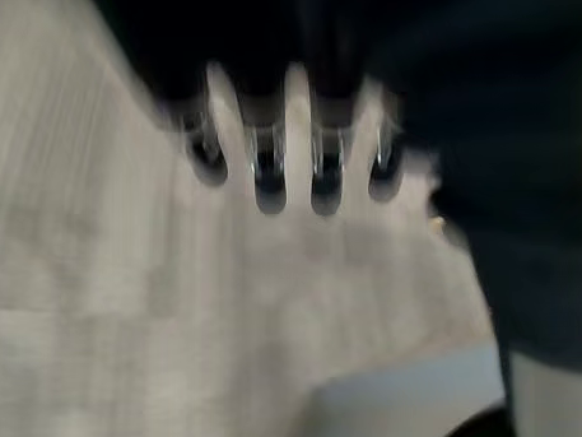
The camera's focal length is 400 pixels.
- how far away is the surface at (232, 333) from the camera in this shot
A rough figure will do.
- About 63 centimeters.
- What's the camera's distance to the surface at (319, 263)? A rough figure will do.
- It's about 77 centimeters away.
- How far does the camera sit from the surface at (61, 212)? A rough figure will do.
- 58 centimeters or so.
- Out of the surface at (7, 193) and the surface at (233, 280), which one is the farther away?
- It would be the surface at (233, 280).
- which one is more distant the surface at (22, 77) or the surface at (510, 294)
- The surface at (22, 77) is the more distant one.
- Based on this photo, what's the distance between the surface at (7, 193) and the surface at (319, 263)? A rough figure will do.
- I get 50 centimeters.
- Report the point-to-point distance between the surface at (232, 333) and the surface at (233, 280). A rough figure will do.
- I'd say 9 centimeters.
